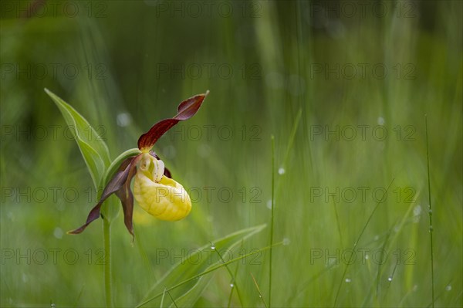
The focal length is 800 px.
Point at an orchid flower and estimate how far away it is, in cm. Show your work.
Pixel: (150, 176)
Endpoints: (77, 233), (207, 91)
Size in pixels = sqrt((207 - 77)^2 + (233 - 91)^2) = 193 px
Actual size: about 8.9 cm
Distance = focal length * actual size / size in pixels = 800 * 8.9 / 193 = 36.9 cm
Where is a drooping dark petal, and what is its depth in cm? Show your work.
Pixel: (128, 196)
Endpoints: (132, 238), (134, 157)
Size in pixels = sqrt((134 - 132)^2 + (238 - 157)^2) = 81 px
Actual size: about 3.8 cm
Distance = focal length * actual size / size in pixels = 800 * 3.8 / 81 = 37.5 cm
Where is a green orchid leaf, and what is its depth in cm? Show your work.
Pixel: (86, 140)
Endpoints: (47, 89), (103, 183)
Size in pixels = sqrt((103 - 47)^2 + (183 - 89)^2) = 109 px
Actual size: about 5.0 cm
Distance = focal length * actual size / size in pixels = 800 * 5.0 / 109 = 36.7 cm
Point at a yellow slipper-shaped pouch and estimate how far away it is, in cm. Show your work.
Pixel: (160, 191)
Endpoints: (140, 161), (180, 218)
Size in pixels = sqrt((180 - 140)^2 + (218 - 161)^2) = 70 px
Actual size: about 3.2 cm
Distance = focal length * actual size / size in pixels = 800 * 3.2 / 70 = 36.6 cm
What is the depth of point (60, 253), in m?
0.484
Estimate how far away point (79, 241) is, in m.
0.497
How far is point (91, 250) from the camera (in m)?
0.483
